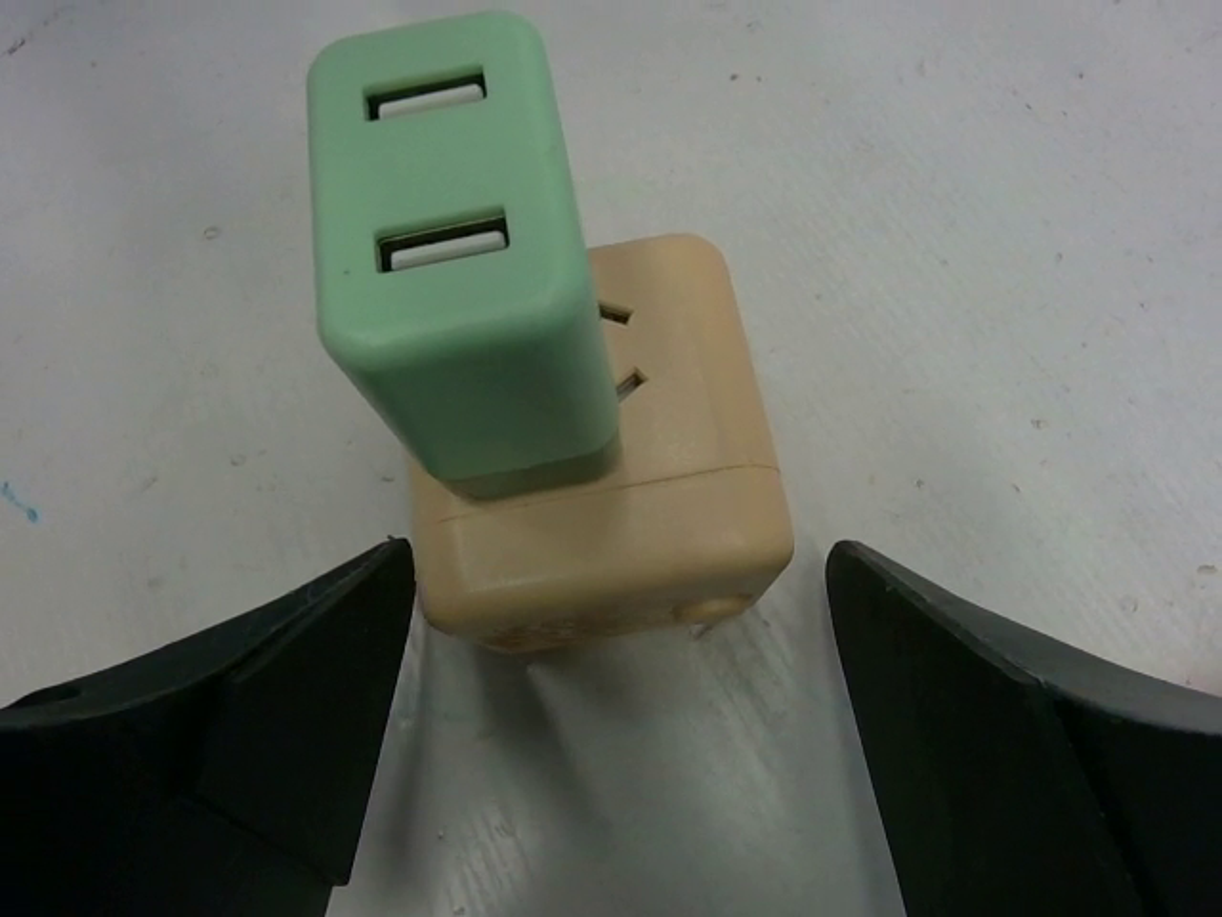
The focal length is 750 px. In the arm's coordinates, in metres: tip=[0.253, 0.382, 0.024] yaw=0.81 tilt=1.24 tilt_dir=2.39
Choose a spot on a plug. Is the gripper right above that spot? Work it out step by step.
Plug: pixel (451, 266)
Going straight down, the gripper lands at: (619, 560)
Error right in the image ≈ -0.009 m
Error up in the image ≈ 0.005 m
Image right, in the arm's axes = (cos(yaw), sin(yaw)) = (cos(0.81), sin(0.81)) = (0.689, 0.724)
Image up, in the arm's axes = (-sin(yaw), cos(yaw)) = (-0.724, 0.689)
Move = error right × image right + error up × image up = -0.009 × (0.689, 0.724) + 0.005 × (-0.724, 0.689) = (-0.010, -0.003) m
Goal = tip + move = (0.253, 0.382) + (-0.010, -0.003) = (0.243, 0.379) m
Length of the move = √((-0.010)² + (-0.003)²) = 0.010 m
Lined up (within 0.02 m)? 0.010 < 0.02, so yes
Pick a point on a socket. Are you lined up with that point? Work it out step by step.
Socket: pixel (680, 535)
Going straight down, the gripper lands at: (619, 560)
Error right in the image ≈ 0.013 m
Error up in the image ≈ -0.007 m, after correcting for the viewing angle (in raw pixels, the point is above the landing spot)
Image right, in the arm's axes = (cos(yaw), sin(yaw)) = (cos(0.81), sin(0.81)) = (0.689, 0.724)
Image up, in the arm's axes = (-sin(yaw), cos(yaw)) = (-0.724, 0.689)
Move = error right × image right + error up × image up = 0.013 × (0.689, 0.724) + (-0.007) × (-0.724, 0.689) = (0.014, 0.005) m
Goal = tip + move = (0.253, 0.382) + (0.014, 0.005) = (0.267, 0.387) m
Length of the move = √(0.014² + 0.005²) = 0.015 m
Lined up (within 0.02 m)? 0.015 < 0.02, so yes
